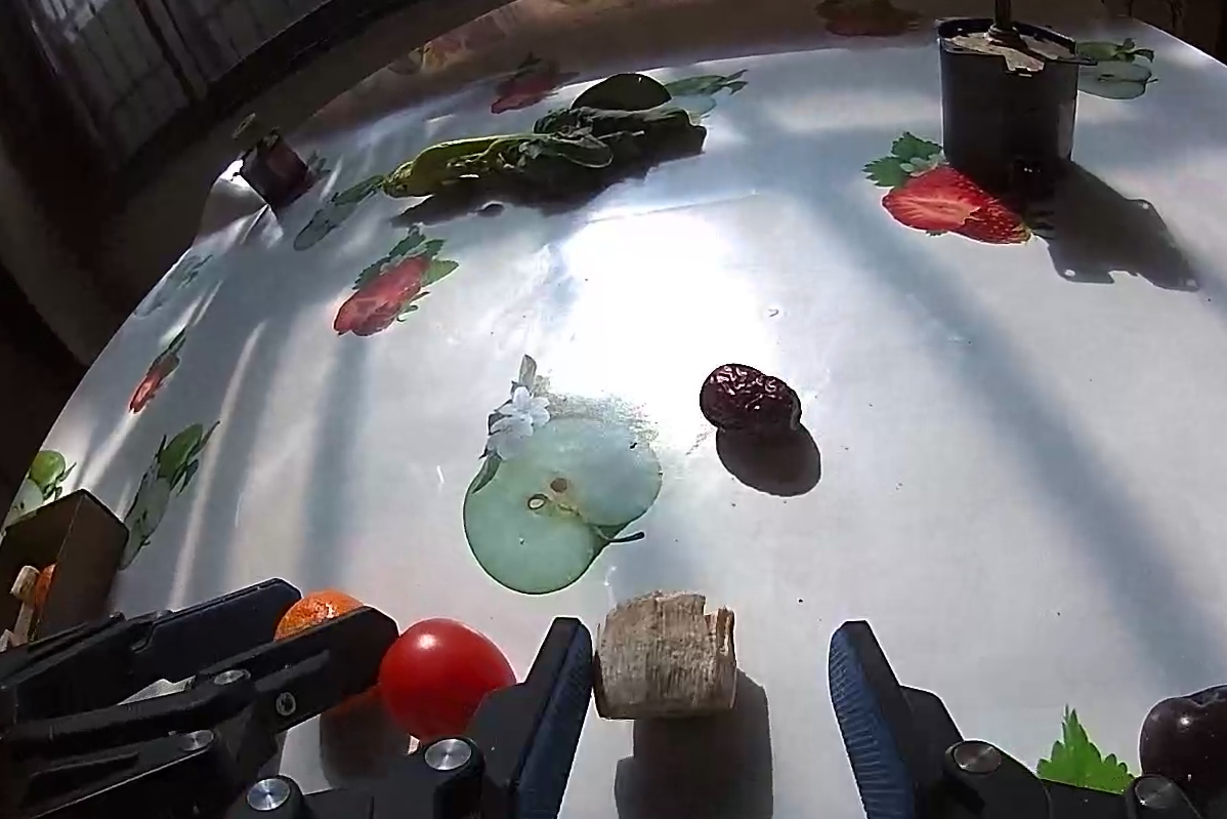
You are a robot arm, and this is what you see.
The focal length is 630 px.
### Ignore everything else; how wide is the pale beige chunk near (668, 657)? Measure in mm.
Maybe 27 millimeters.

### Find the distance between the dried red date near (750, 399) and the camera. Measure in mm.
The camera is 157 millimeters from the dried red date near (750, 399).

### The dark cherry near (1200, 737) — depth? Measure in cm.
Around 8.0 centimeters.

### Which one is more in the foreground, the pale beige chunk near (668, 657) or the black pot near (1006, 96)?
The pale beige chunk, I think.

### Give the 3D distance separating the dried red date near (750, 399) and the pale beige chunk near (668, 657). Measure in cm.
About 7.2 centimeters.

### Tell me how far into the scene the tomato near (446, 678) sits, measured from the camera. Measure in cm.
The tomato near (446, 678) sits about 12.3 centimeters away.

